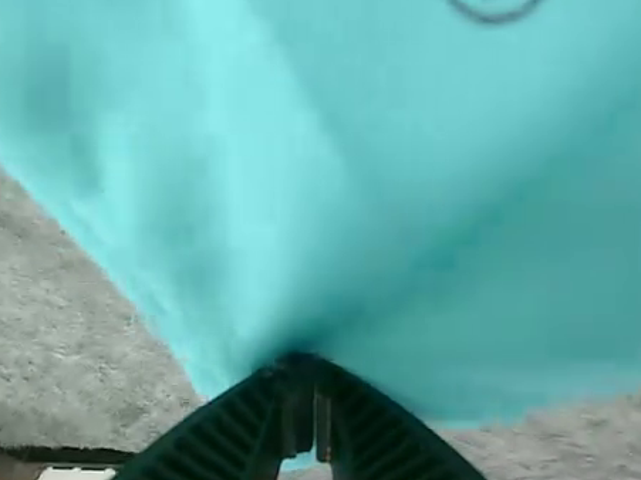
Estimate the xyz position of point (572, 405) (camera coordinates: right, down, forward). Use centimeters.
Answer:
(6.3, 4.1, 15.5)

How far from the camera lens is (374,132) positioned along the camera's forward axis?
10.9cm

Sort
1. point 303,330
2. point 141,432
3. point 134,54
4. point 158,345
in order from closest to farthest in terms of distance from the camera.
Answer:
point 134,54, point 303,330, point 158,345, point 141,432

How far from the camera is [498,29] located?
3.71 inches

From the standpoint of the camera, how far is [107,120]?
11.8 centimetres

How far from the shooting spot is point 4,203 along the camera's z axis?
0.499ft

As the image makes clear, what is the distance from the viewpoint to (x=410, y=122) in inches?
4.18

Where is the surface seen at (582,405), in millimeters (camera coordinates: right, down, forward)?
(65, 41, 155)

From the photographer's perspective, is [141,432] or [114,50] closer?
[114,50]

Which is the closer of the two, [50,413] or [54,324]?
[54,324]

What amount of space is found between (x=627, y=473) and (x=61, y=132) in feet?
0.54

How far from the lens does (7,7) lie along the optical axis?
4.24 inches

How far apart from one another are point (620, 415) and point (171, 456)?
0.11 metres

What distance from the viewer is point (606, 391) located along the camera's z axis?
14.5 centimetres

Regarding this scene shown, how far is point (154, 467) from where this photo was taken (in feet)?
0.31

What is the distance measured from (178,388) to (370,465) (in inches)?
4.24

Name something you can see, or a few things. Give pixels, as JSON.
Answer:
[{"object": "teal shirt", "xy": [357, 142]}]

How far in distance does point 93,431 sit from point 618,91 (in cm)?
20.2
